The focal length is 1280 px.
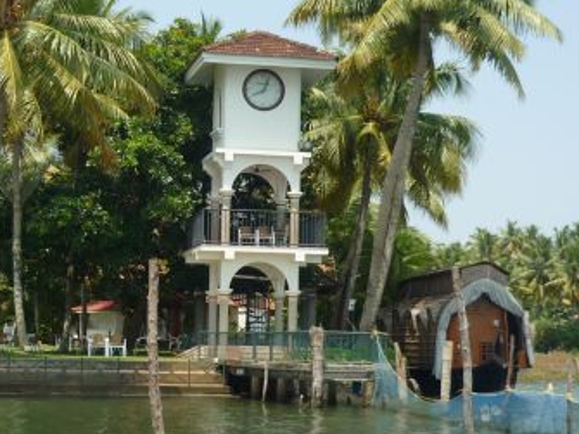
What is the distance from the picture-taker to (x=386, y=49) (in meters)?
36.5

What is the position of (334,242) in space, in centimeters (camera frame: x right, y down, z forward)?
(165, 96, 4773)

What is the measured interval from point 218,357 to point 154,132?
8078 mm

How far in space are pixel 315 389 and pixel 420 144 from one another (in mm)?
12819

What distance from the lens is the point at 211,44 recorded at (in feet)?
138

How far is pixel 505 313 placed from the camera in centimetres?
3820

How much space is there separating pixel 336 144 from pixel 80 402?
13.5m

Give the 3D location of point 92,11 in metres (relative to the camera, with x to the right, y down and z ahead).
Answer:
(-5.96, -6.23, 38.38)

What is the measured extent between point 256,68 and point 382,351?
11.1 metres

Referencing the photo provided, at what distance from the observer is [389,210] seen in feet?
122

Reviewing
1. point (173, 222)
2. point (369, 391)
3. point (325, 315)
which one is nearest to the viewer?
point (369, 391)

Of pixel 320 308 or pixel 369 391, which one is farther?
pixel 320 308

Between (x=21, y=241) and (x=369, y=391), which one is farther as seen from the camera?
(x=21, y=241)

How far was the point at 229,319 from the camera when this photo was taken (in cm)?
4250

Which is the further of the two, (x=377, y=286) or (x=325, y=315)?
(x=325, y=315)

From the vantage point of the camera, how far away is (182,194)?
3995 cm

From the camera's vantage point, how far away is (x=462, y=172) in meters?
44.1

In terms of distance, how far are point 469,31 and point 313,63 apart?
200 inches

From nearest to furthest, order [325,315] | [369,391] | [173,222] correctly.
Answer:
[369,391] < [173,222] < [325,315]

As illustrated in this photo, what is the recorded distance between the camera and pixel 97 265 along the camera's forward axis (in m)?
41.6

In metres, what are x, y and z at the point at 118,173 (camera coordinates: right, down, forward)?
(-5.40, -1.36, 40.20)

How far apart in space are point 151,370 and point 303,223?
90.4 ft

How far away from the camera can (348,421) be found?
30.4 meters
